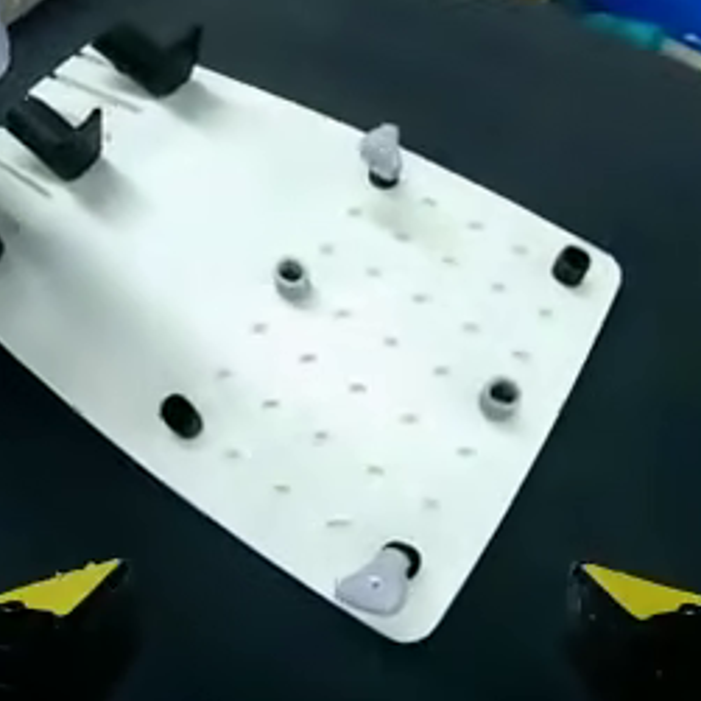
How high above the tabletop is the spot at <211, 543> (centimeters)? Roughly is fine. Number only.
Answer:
0
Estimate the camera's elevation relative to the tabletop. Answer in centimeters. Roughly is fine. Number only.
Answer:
18
